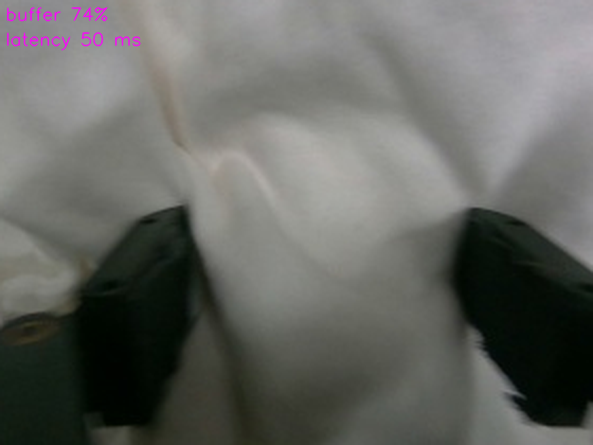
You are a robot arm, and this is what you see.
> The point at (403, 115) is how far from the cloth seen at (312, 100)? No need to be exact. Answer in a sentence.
From the cloth seen at (312, 100) to the point at (403, 115) it is 19mm.
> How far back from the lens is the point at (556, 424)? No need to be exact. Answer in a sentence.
The distance from the camera to the point at (556, 424) comes out to 76mm.
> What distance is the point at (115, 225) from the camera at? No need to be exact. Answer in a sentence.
From where the picture was taken, the point at (115, 225) is about 98mm away.
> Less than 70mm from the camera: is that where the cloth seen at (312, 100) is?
No
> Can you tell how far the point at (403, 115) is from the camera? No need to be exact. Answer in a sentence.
From where the picture was taken, the point at (403, 115) is about 95mm away.
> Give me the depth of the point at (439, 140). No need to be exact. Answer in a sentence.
The z-distance from the camera to the point at (439, 140) is 95mm.
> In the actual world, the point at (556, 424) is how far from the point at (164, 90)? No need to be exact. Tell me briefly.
Straight-line distance, the point at (556, 424) to the point at (164, 90): 95mm.
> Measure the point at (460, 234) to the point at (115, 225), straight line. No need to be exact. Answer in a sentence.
The actual distance between the point at (460, 234) and the point at (115, 225) is close to 74mm.
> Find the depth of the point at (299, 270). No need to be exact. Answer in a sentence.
In camera coordinates, the point at (299, 270) has a depth of 94mm.
